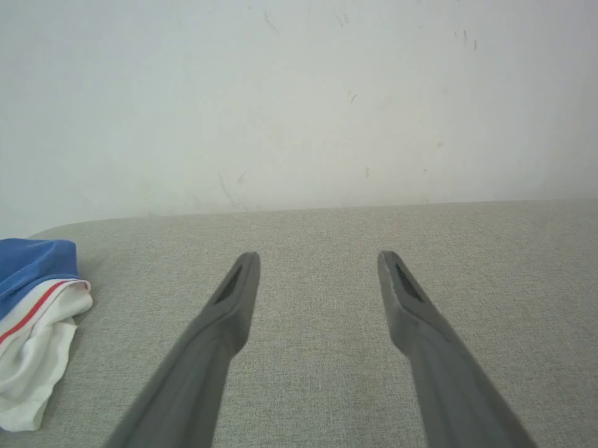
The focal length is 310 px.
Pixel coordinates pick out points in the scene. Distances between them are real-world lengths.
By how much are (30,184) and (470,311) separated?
74.5cm

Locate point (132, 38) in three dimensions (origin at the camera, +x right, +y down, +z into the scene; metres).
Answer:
(-0.236, -0.264, 0.445)

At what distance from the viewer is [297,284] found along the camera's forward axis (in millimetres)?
295

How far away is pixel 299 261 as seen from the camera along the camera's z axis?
32.4 centimetres

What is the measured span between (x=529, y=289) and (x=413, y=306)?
0.259 metres

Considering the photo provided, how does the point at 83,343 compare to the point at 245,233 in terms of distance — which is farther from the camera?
the point at 245,233

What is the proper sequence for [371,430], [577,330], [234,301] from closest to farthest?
[234,301] → [371,430] → [577,330]

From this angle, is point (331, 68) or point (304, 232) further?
point (331, 68)

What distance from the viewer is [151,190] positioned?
1.954 ft

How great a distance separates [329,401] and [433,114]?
45.5 cm

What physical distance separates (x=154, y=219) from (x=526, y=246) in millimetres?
476

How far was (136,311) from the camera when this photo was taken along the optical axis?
0.292 meters

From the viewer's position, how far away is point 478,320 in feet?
0.781

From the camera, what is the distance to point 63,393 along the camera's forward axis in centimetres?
23.3

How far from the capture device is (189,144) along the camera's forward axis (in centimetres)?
53.8

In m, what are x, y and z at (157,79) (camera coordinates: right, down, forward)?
(-0.214, -0.219, 0.477)

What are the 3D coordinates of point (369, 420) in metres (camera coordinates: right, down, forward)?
(0.043, 0.123, 0.190)

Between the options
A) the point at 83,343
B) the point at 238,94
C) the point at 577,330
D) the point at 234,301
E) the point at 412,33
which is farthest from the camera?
the point at 238,94

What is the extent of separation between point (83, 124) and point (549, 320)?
26.56 inches

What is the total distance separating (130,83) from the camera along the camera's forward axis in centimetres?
48.2

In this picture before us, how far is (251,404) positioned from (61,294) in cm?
20.4

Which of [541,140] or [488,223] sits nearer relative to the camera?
[488,223]

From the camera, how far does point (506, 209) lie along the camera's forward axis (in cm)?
38.9
